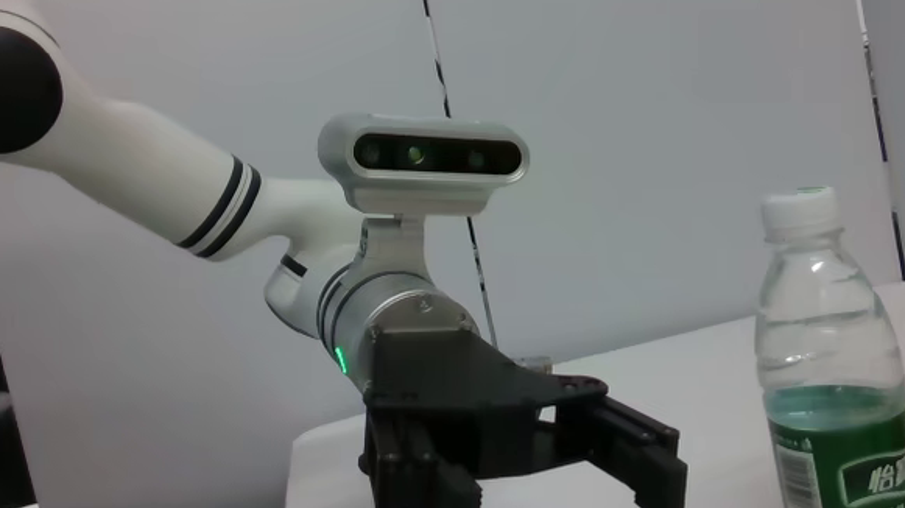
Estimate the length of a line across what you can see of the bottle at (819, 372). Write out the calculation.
True size ≈ 5.9 cm
Opposite edges: (760, 383), (901, 358)
Size in pixels = √((901 − 760)² + (383 − 358)²) = 143 px
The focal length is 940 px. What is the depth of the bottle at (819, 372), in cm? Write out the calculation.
Depth = focal length × true size / size in pixels = 940 × 5.9 / 143 = 38.8 cm
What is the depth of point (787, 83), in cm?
90.9
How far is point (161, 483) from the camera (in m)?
0.808
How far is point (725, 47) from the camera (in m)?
0.899
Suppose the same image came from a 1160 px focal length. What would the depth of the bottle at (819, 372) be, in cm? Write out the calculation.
Depth = focal length × true size / size in pixels = 1160 × 5.9 / 143 = 47.9 cm
